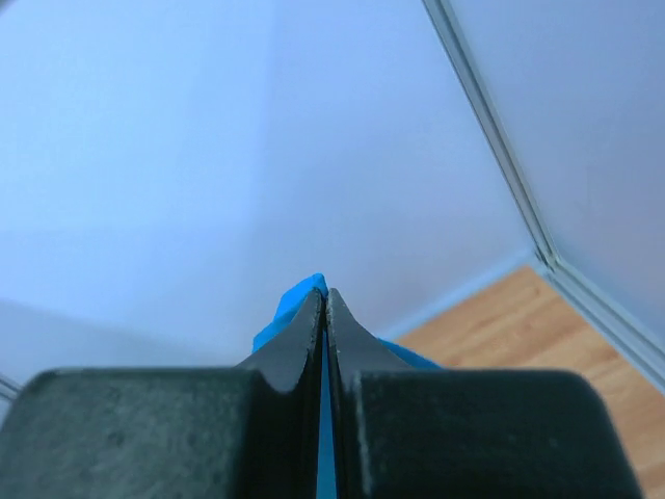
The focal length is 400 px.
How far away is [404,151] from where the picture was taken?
2.534 ft

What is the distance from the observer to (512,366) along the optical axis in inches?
28.73

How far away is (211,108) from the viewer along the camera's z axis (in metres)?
0.685

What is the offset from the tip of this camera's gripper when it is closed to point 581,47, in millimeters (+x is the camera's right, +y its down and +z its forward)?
(270, -233, 273)

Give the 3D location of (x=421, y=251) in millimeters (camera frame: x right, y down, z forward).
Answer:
(204, 7, 880)

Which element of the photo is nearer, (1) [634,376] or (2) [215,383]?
(2) [215,383]

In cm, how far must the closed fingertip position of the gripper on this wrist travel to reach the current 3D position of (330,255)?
71.1

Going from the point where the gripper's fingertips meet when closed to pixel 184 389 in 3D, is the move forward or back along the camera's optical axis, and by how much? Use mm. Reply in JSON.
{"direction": "back", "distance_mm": 116}

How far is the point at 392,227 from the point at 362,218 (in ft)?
0.226

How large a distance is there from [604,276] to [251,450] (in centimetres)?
82.7

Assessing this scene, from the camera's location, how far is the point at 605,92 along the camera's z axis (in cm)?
42.6

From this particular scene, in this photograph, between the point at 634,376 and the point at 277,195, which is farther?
the point at 277,195

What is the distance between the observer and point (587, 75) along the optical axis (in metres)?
0.438

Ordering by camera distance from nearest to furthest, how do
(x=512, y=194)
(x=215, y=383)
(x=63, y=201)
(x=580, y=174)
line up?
(x=215, y=383), (x=580, y=174), (x=63, y=201), (x=512, y=194)

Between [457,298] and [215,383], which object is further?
[457,298]

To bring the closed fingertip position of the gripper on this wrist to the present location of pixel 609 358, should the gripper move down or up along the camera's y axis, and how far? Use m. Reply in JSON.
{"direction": "down", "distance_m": 0.158}

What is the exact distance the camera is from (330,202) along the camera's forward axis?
80.3 cm

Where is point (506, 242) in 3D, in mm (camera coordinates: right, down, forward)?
(399, -11, 896)

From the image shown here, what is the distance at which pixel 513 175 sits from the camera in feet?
2.633

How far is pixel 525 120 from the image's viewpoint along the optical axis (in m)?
0.640

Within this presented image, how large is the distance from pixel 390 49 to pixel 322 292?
0.640 m

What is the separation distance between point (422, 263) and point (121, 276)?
25.23 inches

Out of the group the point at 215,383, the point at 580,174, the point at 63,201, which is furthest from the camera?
the point at 63,201

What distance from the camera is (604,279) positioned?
709 mm

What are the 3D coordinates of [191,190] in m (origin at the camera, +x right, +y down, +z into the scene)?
(-0.256, -0.107, 0.755)

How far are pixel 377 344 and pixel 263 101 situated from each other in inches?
26.30

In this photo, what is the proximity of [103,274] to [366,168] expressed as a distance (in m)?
0.576
